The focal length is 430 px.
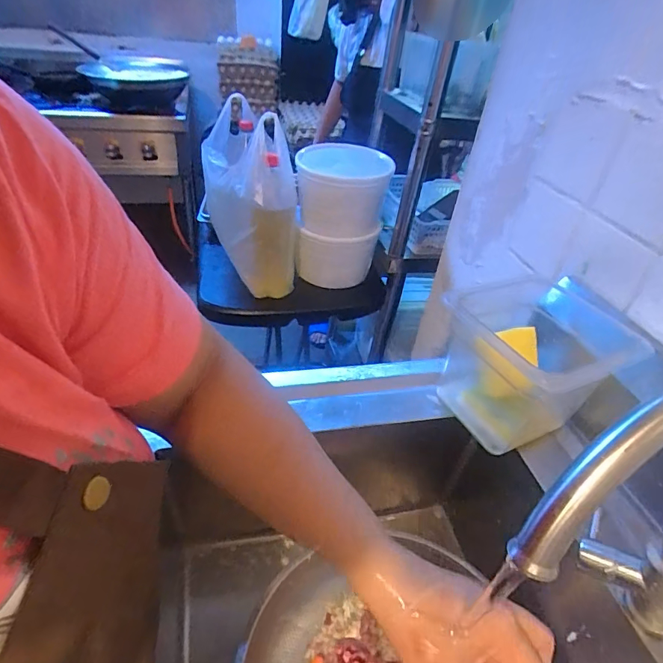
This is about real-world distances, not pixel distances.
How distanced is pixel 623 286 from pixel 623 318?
36mm

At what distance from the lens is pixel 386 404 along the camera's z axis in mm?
534

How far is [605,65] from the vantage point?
771 mm

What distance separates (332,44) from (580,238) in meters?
1.50

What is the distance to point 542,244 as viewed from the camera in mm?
621

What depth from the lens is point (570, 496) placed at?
17.9 centimetres

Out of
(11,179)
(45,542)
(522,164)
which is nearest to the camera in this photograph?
(11,179)

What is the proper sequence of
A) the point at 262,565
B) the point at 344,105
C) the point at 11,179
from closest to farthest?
the point at 11,179 < the point at 262,565 < the point at 344,105

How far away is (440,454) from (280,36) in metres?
2.22

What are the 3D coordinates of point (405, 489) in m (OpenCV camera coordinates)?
(0.113, 0.242, 0.658)

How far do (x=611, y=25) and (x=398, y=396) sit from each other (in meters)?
0.67

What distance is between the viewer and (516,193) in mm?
671

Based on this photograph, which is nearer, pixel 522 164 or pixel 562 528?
pixel 562 528

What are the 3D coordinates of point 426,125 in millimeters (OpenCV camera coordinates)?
(196, -427, 890)

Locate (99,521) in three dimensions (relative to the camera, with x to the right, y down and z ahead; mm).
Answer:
(-115, 94, 211)

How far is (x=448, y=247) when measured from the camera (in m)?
0.89

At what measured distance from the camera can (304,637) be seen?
1.622ft

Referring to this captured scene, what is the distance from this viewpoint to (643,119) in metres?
0.47

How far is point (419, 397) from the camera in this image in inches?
21.45

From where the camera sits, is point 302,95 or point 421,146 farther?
point 302,95

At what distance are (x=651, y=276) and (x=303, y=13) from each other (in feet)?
6.52

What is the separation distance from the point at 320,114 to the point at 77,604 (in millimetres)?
2036

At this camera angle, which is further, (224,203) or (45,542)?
(224,203)
